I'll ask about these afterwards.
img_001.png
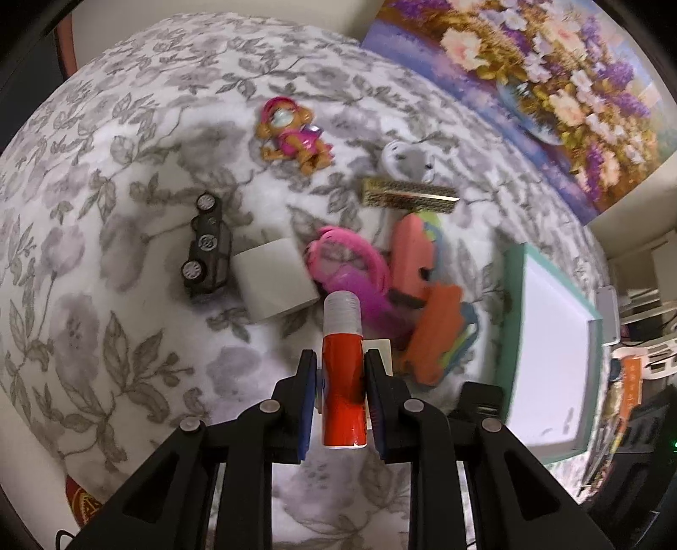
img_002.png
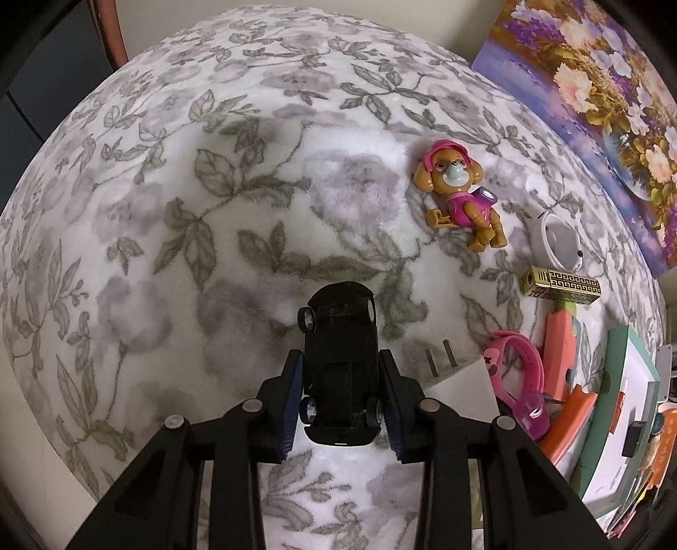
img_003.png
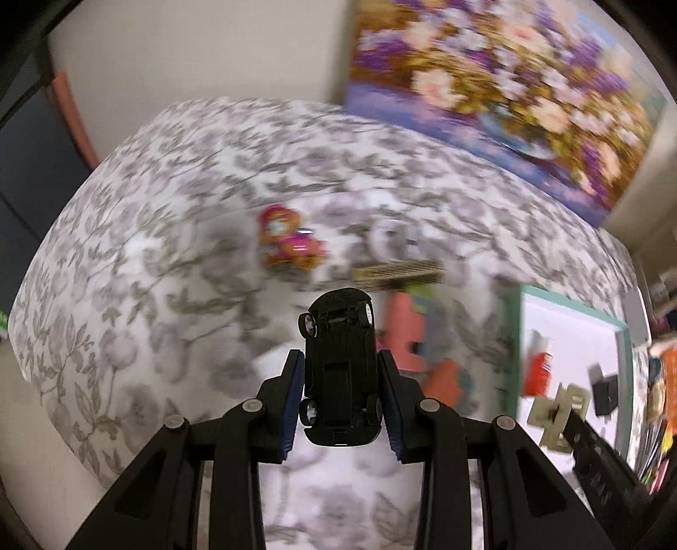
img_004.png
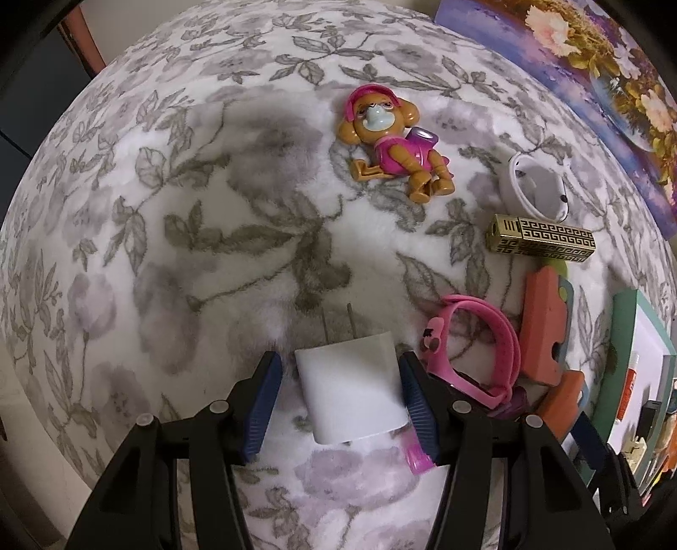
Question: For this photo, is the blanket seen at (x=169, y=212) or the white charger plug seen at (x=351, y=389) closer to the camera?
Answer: white charger plug

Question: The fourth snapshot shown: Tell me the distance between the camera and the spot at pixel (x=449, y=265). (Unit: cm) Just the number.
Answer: 13.5

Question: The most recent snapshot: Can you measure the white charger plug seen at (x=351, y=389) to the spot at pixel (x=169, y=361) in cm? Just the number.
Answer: 10.0

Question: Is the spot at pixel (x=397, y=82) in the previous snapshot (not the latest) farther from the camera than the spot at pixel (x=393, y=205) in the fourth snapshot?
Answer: yes

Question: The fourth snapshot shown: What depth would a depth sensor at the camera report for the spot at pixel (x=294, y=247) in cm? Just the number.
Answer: 13.2

